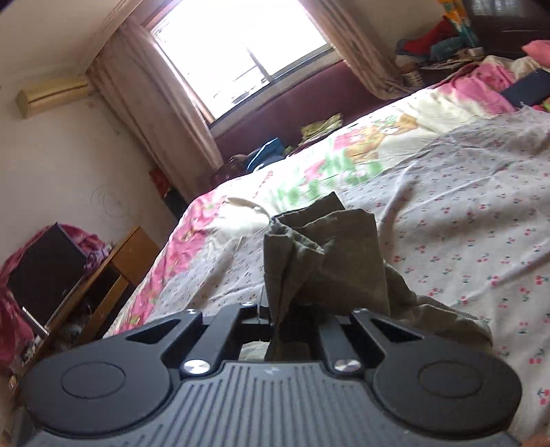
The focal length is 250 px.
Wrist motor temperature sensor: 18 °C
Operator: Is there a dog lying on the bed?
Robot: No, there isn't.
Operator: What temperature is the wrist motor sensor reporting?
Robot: The wrist motor sensor reports 18 °C.
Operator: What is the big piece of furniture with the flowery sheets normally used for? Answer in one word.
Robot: Sleeping
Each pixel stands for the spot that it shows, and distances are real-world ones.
Operator: Distance between the spot at pixel x=435, y=131 and the spot at pixel x=134, y=149 please
Round it.
Robot: 267 cm
Operator: What's the length of the vector from the point at x=113, y=275 to the spot at pixel x=302, y=115? Round it.
Robot: 181 cm
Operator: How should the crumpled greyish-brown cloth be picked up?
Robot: Pinch a raised fold and lift gently.
